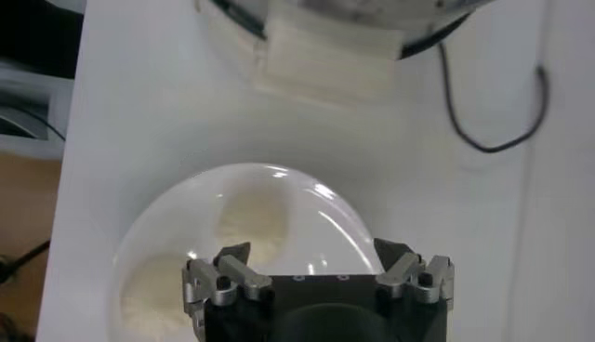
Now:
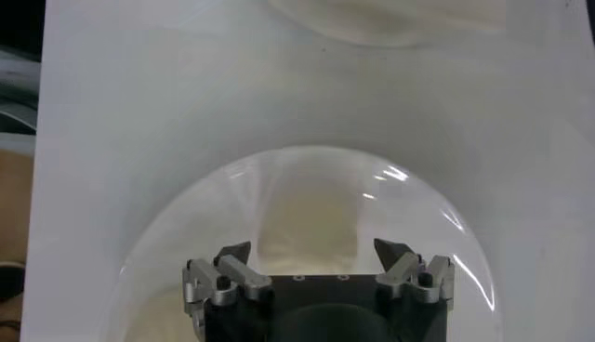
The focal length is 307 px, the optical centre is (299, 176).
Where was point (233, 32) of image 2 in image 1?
[207, 86]
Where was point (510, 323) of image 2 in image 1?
hidden
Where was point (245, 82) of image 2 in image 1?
[214, 121]
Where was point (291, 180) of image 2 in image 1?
[240, 191]
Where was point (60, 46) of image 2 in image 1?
[84, 89]
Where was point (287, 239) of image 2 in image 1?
[237, 231]
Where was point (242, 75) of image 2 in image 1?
[211, 116]
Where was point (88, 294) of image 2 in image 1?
[91, 265]
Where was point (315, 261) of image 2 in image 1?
[256, 248]
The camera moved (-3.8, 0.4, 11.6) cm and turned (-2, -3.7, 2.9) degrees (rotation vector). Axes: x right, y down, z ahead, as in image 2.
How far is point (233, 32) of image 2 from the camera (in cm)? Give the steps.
In image 1: (207, 86)
Lens distortion: small
Corrected for the turn = (207, 86) rotated by (2, 3.7, -2.9) degrees = (223, 80)
Parallax in y = 80 - 32 = 48 px
Pixels from centre = 80 - 176 = -96 px
Depth = (focal length * move down - pixels from centre * move ahead) / parallax = (307 * 0.4 - (-96) * 11.6) / 48 = (122.8 - (-1113.6)) / 48 = 1236.4 / 48 = 25.8 cm
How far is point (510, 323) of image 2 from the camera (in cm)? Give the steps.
In image 1: hidden, so can't triangulate
Depth ~ 27.9 cm
